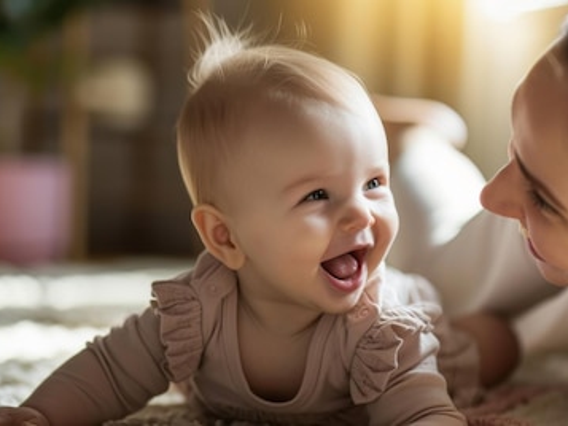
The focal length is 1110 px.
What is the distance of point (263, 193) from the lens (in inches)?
36.3

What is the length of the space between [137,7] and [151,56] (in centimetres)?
20

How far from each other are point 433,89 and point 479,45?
0.17 meters

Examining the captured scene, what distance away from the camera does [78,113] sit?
10.8 ft

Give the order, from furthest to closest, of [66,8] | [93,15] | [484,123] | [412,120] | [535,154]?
[93,15] → [66,8] → [484,123] → [412,120] → [535,154]

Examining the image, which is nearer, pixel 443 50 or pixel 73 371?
pixel 73 371

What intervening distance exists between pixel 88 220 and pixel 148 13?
2.46ft

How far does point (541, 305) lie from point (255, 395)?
53 centimetres

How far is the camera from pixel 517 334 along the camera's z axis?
140cm

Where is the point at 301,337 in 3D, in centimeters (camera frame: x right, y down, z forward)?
(2, 11, 99)

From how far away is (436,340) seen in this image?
101cm

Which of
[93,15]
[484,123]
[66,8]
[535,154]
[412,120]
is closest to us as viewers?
[535,154]

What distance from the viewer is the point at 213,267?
101cm

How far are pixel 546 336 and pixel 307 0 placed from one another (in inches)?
73.2

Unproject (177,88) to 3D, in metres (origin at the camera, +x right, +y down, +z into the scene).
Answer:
(-0.36, -0.42, 3.74)

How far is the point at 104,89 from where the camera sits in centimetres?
329

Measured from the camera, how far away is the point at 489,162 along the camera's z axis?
249 centimetres

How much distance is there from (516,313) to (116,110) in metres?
2.15

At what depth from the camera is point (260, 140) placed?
92cm

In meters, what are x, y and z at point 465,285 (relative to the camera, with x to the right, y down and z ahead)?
(0.23, 0.09, 1.41)

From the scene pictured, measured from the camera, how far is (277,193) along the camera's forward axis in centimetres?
92

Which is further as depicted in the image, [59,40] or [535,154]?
[59,40]

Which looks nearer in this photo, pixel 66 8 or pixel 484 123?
pixel 484 123
